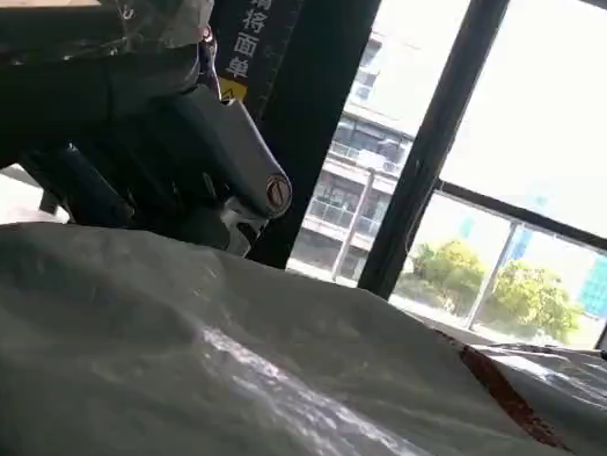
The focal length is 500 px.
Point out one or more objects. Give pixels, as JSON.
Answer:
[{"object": "parcel", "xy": [229, 395]}]

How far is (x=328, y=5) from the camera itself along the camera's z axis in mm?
322

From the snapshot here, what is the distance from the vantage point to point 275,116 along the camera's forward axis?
32.8cm

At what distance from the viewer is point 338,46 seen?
326mm

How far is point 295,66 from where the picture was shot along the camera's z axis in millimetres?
325
